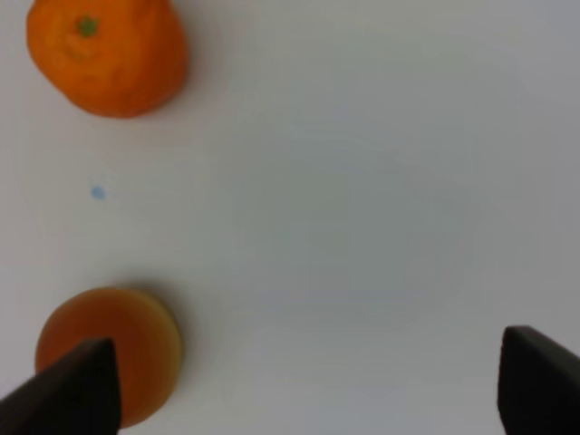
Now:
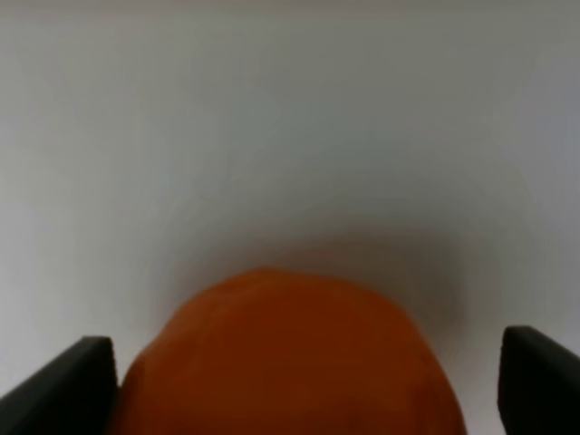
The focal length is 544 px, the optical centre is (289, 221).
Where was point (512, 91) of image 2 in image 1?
out of view
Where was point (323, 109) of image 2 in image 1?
out of view
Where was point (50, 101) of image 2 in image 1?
out of view
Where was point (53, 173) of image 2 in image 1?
out of view
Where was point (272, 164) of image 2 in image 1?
out of view
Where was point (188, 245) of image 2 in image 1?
out of view
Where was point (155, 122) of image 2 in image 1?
out of view
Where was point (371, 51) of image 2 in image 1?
out of view
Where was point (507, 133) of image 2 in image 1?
out of view
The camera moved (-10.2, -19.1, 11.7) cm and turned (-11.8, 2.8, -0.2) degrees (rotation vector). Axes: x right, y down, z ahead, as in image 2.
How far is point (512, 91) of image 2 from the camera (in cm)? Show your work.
In image 1: out of view, so can't triangulate
Estimated depth ≈ 13.8 cm
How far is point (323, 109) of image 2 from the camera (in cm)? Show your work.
In image 1: out of view, so can't triangulate
Estimated depth ≈ 13.9 cm
